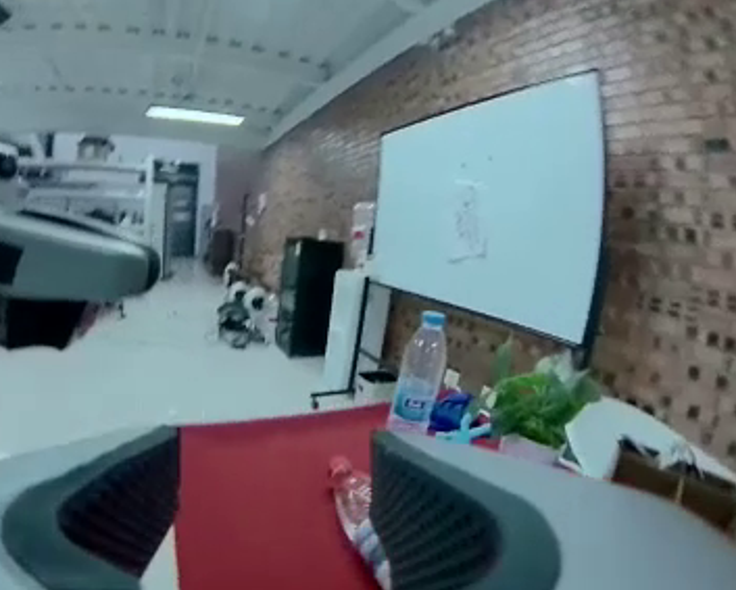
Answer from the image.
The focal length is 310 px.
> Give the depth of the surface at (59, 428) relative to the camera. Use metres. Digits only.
1.09
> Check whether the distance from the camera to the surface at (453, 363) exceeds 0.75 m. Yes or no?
yes
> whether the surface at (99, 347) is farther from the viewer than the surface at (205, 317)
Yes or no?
no
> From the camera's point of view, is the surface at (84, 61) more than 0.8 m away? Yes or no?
yes
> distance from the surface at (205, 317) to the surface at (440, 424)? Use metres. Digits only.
3.33
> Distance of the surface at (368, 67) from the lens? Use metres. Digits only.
2.36
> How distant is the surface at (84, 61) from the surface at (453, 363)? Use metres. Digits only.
4.54
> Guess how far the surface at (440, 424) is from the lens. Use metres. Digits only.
0.59
